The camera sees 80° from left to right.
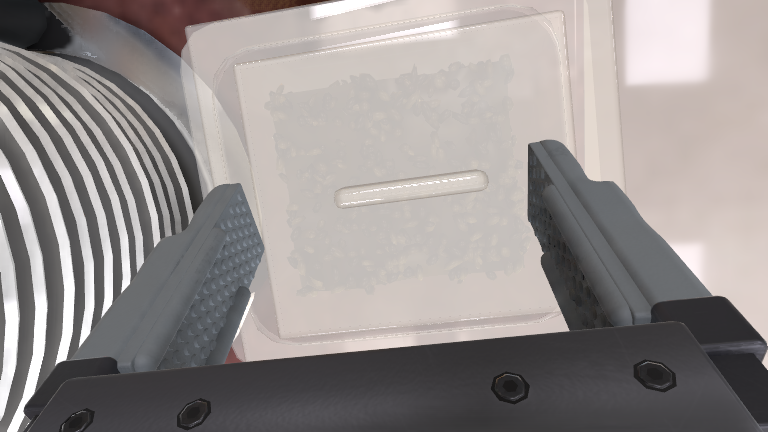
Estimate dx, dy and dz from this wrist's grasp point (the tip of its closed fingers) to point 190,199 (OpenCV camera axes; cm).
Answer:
(-13.3, -0.6, 15.6)

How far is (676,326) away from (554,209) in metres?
0.051

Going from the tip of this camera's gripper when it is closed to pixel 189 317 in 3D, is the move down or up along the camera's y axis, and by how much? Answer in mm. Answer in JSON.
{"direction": "down", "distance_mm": 30}

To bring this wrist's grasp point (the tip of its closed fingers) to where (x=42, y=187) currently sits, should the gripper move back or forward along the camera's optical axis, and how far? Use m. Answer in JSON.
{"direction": "forward", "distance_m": 0.029}

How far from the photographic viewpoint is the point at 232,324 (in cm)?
12.7

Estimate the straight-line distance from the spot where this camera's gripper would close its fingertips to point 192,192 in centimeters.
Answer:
20.4

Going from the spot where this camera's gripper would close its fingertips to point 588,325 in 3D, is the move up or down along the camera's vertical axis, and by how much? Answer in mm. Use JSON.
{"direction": "down", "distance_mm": 30}

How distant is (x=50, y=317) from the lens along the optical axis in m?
0.191

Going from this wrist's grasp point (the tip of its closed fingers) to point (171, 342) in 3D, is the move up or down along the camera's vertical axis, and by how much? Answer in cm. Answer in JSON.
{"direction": "down", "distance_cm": 3.4}

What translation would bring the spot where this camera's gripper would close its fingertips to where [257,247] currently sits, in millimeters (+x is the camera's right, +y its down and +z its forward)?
(-45, 16, 4)

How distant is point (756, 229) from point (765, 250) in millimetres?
57

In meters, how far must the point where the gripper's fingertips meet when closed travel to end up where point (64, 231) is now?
0.136

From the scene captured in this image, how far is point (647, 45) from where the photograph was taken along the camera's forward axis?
3.463 feet

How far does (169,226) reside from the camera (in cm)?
26.3

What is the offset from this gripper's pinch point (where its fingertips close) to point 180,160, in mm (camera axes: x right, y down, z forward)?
(-138, -32, 153)

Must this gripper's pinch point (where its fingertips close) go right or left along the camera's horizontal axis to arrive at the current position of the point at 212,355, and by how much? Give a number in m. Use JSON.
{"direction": "left", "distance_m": 0.045}

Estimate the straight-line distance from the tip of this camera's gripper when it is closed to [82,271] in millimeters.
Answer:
144

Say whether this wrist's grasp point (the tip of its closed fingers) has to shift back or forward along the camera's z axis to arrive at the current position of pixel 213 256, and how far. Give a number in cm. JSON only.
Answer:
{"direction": "back", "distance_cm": 3.3}

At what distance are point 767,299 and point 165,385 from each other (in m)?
1.429

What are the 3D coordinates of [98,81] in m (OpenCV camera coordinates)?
(-0.175, -0.083, 0.279)
